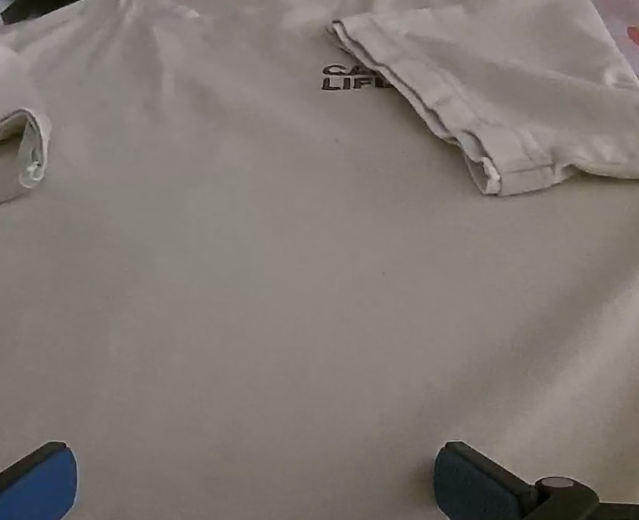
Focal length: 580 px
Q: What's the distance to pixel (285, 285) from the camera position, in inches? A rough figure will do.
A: about 8 inches
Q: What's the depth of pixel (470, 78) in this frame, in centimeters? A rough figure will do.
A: about 27 centimeters
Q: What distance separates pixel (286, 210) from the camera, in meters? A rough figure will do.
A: about 0.23 meters
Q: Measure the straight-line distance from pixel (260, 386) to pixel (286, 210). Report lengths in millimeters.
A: about 80 millimeters
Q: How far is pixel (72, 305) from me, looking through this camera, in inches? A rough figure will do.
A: about 8 inches
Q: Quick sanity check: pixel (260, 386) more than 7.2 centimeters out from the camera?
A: yes
